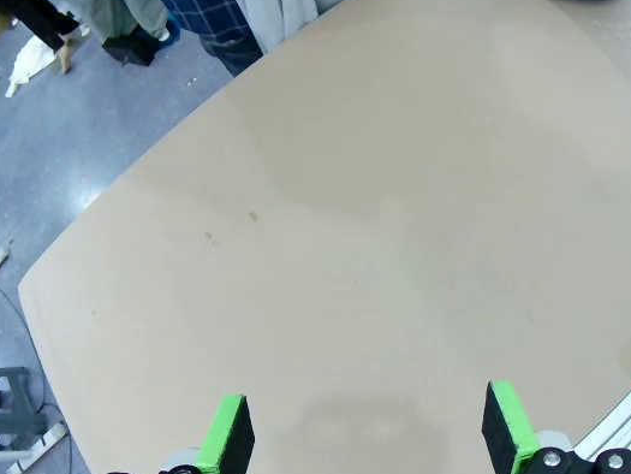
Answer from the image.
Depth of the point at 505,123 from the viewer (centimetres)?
43.7 cm

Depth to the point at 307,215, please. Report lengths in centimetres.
46.6 cm

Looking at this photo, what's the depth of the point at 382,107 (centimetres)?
47.9 cm

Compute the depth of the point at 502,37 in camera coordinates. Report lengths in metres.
0.468 m

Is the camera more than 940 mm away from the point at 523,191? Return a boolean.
False

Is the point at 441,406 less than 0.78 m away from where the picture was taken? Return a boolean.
True

